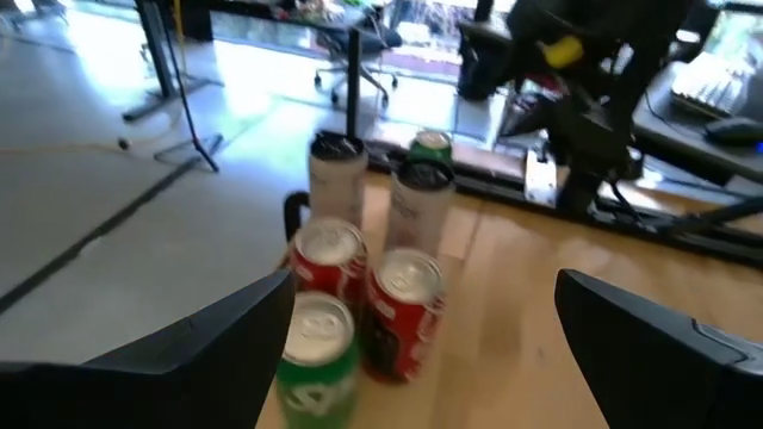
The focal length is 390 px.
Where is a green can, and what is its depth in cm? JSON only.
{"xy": [433, 143], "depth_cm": 56.2}
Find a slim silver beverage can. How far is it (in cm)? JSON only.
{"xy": [337, 153], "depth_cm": 36.9}
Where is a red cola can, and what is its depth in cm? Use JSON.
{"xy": [327, 256], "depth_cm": 30.9}
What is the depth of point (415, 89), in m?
3.331
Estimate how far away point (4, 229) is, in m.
1.670
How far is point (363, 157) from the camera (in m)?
0.373
